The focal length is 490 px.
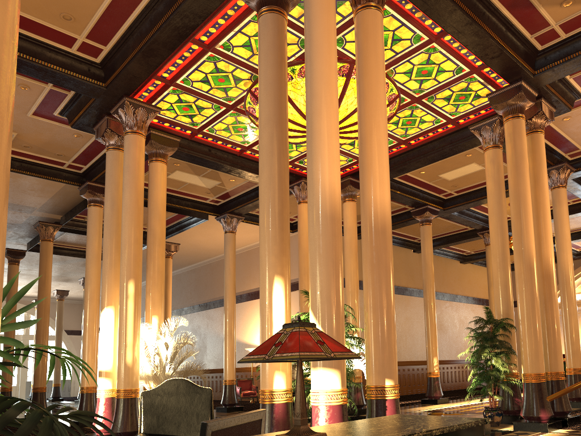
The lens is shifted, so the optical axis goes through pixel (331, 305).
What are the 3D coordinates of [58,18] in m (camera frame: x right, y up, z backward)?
(-3.90, 4.08, -7.01)

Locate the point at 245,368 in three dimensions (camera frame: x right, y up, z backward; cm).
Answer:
(-335, -251, -1989)

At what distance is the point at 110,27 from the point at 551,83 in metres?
7.34

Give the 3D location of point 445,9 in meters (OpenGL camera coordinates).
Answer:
(1.52, 4.02, -6.69)

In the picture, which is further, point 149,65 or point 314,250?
point 149,65

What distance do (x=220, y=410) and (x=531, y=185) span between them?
10021 mm

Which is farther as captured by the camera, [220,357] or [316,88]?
[220,357]

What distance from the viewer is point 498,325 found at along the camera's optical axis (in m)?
8.96

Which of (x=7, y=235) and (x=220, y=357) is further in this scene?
(x=220, y=357)

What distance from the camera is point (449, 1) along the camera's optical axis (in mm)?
6550

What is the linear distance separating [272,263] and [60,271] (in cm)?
2214

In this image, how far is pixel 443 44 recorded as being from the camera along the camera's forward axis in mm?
7835

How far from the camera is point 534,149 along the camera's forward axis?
917 cm

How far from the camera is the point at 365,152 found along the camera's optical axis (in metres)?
5.65

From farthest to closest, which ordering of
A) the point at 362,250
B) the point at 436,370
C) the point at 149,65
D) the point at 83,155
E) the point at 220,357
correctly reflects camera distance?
1. the point at 220,357
2. the point at 436,370
3. the point at 83,155
4. the point at 149,65
5. the point at 362,250

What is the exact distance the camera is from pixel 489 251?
58.3 feet

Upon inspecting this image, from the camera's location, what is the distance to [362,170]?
5.67 meters

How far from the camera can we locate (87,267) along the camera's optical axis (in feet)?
39.4

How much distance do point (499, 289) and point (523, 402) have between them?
2.30 metres

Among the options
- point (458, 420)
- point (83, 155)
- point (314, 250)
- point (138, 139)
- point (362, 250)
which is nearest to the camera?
point (458, 420)

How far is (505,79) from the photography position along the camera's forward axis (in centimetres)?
842

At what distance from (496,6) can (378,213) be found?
4.06 meters

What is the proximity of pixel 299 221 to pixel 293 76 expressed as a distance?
15.2 ft
